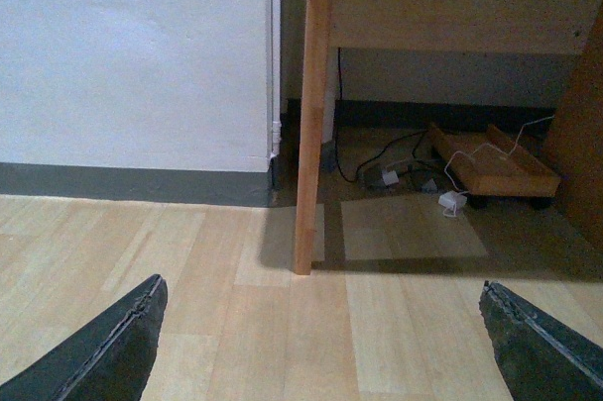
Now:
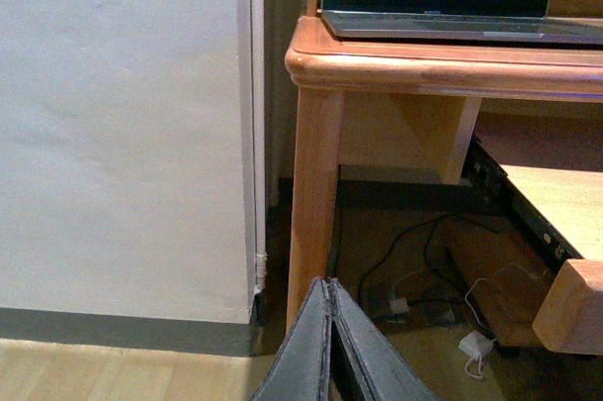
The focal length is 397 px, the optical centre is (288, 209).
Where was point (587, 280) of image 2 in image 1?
moved
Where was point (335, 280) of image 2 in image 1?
on the gripper
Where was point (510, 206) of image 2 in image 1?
moved
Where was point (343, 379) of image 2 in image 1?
on the gripper
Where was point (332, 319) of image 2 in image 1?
on the gripper
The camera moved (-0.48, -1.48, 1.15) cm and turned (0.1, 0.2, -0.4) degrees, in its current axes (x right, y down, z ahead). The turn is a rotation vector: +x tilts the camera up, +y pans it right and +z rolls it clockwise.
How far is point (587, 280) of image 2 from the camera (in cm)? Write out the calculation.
In image 1: it moved, so can't triangulate
Depth by eye ≈ 18.7 cm
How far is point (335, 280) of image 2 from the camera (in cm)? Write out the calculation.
In image 1: it moves with the camera, so can't triangulate
Depth by eye ≈ 9.8 cm
